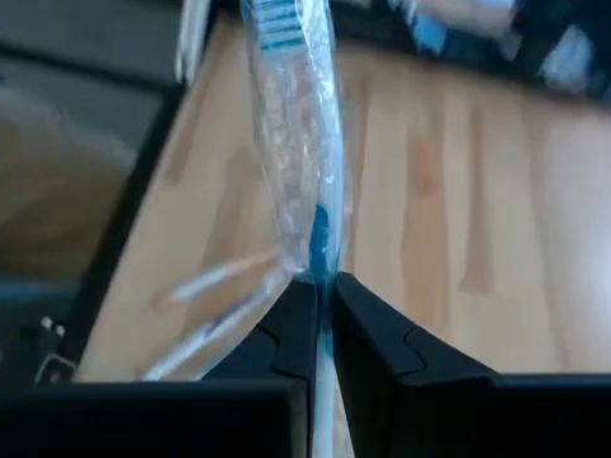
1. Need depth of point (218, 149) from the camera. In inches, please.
about 15.1 in
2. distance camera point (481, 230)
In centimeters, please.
about 39.8 cm
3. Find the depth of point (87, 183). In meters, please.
about 0.346 m
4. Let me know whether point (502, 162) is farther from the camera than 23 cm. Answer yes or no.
yes
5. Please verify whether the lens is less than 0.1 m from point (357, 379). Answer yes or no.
yes
